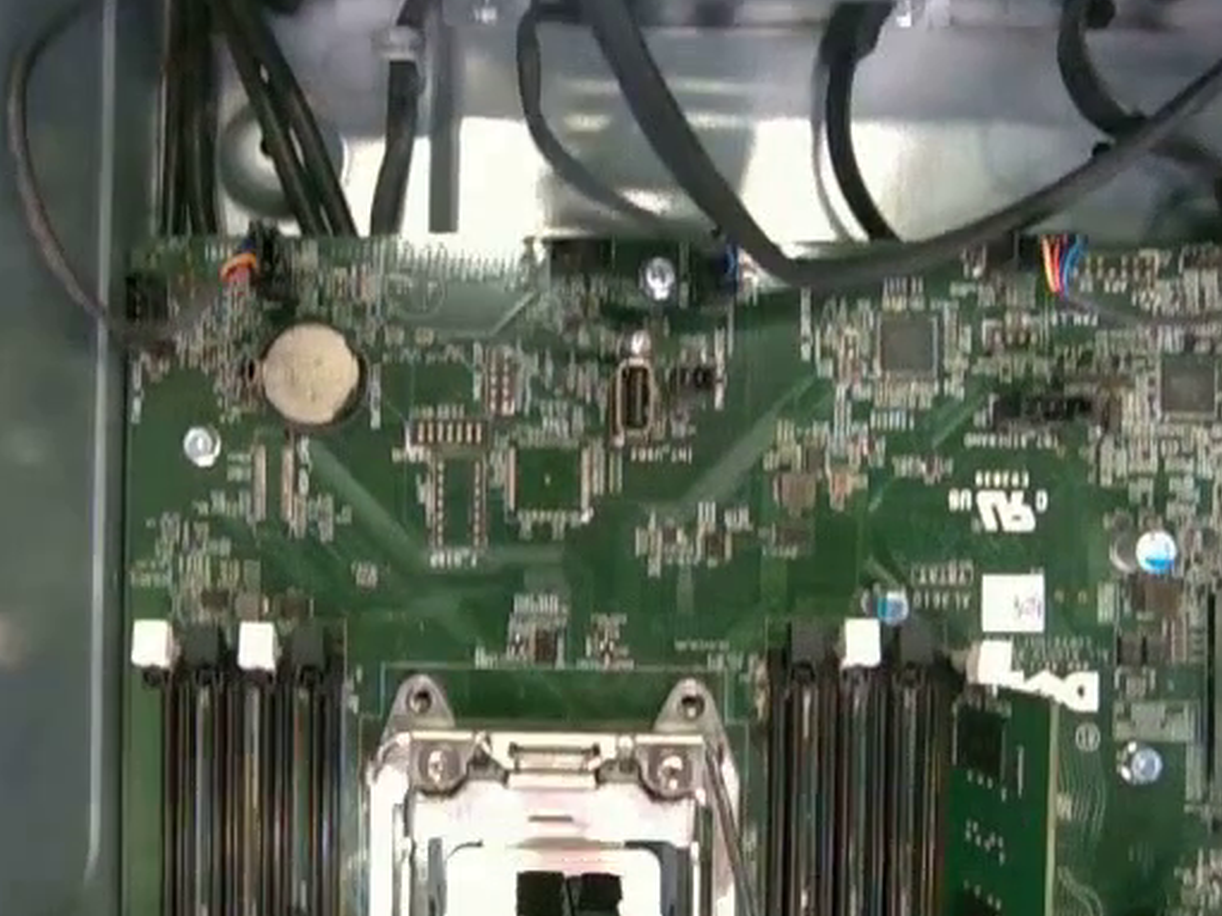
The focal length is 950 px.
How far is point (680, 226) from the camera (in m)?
0.203
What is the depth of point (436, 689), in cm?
19.6
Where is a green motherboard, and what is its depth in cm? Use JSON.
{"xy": [548, 513], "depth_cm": 19.6}
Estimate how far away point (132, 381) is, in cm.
19.8
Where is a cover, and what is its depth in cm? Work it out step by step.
Location: (479, 778)
Edges: (369, 841), (739, 844)
Size in pixels = sqrt((739 - 369)^2 + (844 - 841)^2) = 370 px
Actual size ≈ 7.6 cm
Distance from the camera = focal length * actual size / size in pixels = 950 * 7.6 / 370 = 19.5 cm
